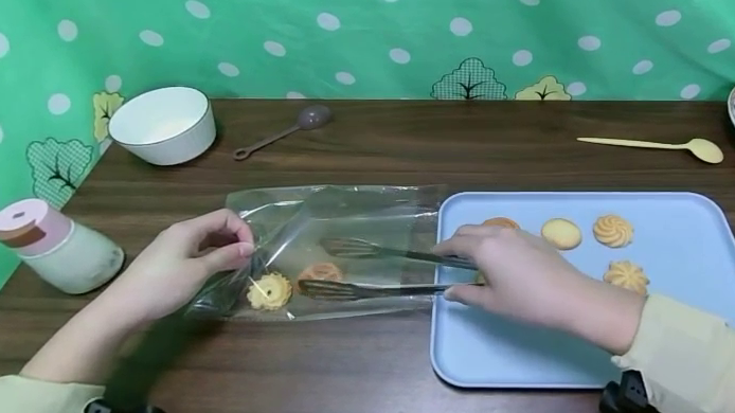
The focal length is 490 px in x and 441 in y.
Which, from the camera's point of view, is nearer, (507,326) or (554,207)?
(507,326)

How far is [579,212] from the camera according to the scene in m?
0.508

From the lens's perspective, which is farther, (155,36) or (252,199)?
(155,36)

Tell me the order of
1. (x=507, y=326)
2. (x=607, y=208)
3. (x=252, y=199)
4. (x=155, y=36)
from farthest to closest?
(x=155, y=36), (x=252, y=199), (x=607, y=208), (x=507, y=326)

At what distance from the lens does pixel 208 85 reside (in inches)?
28.62

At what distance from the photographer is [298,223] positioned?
54.6 centimetres

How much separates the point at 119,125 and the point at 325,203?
28.5cm

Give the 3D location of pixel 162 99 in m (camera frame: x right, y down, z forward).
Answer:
(-0.240, -0.143, 0.634)

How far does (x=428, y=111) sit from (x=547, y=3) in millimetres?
233

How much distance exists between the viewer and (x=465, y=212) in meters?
0.533

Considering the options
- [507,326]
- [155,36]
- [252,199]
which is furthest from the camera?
[155,36]

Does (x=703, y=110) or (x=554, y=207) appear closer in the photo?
(x=554, y=207)

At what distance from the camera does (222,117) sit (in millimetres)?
719

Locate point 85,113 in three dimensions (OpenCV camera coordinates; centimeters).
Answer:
(-33.5, -12.9, 66.5)

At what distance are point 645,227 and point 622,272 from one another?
0.218 feet

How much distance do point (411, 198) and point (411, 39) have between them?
0.221 meters

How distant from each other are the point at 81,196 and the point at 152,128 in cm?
12.4

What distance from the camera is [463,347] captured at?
0.452 metres

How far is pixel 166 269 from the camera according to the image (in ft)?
1.467

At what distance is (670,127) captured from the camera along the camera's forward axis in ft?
1.884

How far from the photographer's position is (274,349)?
49.9 cm

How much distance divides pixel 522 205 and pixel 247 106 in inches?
16.58

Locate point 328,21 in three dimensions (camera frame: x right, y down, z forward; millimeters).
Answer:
(-47, -243, 580)
